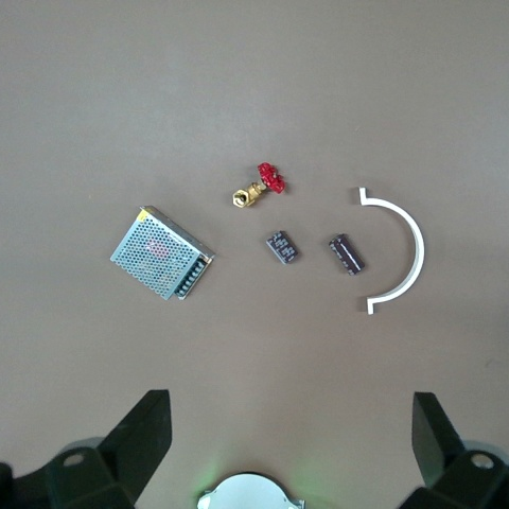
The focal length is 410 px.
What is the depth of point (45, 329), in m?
0.701
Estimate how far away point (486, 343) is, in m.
0.677
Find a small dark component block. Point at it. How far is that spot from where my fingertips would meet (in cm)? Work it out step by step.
Where the fingertips would meet: pixel (291, 414), depth ≈ 16.4 cm
Small dark component block: pixel (340, 244), depth ≈ 62.7 cm
Forward = object depth - fingertip depth = 62.7 - 16.4 = 46.3 cm
Right of the fingertips ≈ 4.6 cm
Down from the fingertips ≈ -8.4 cm
Straight-line distance = sqrt(forward^2 + right^2 + down^2) = sqrt(46.3^2 + 4.6^2 + (-8.4)^2) = 47.3 cm
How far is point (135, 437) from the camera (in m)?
0.122
